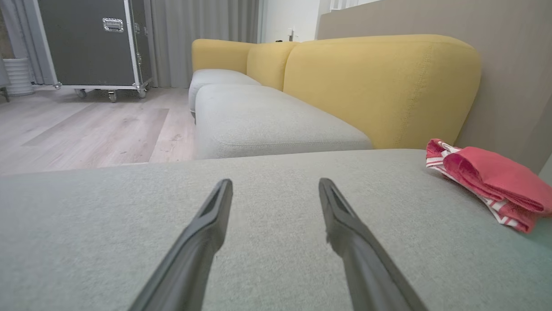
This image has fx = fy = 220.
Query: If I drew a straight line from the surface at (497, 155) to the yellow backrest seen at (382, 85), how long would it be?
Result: 46.8 cm
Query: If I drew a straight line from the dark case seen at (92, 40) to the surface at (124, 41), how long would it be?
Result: 25.5 cm
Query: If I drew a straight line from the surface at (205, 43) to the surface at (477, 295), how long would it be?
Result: 286.1 cm
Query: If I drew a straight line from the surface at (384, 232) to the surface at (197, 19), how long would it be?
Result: 362.3 cm
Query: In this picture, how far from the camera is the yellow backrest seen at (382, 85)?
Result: Estimated at 77.6 cm.
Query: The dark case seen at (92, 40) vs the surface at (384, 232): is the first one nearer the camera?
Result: no
